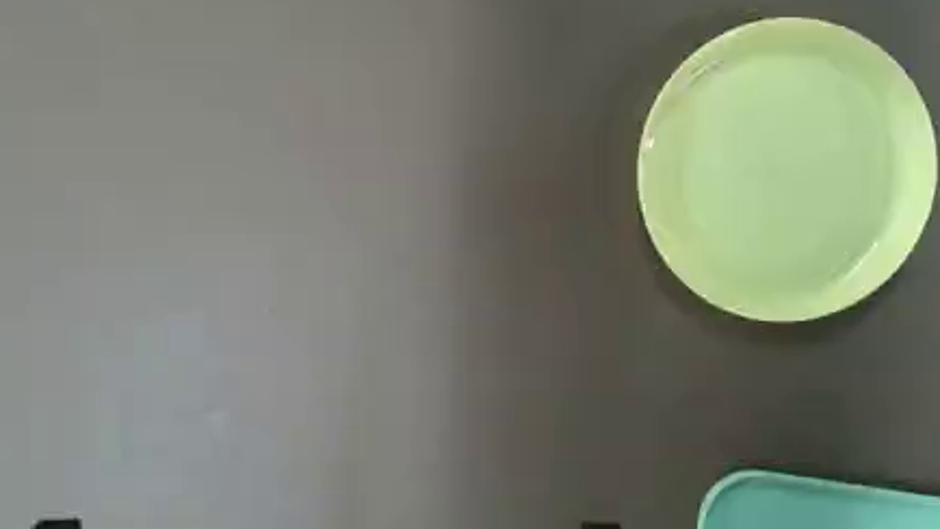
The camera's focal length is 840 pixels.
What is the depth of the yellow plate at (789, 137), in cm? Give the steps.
Physical size ≈ 18.5 cm
Edges: (787, 18), (787, 319)
Size in pixels = 319 - 18 = 301 px
Distance = focal length * physical size / size in pixels = 840 * 18.5 / 301 = 51.6 cm
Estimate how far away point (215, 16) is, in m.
0.524
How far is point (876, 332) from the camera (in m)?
0.538
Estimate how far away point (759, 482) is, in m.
0.538
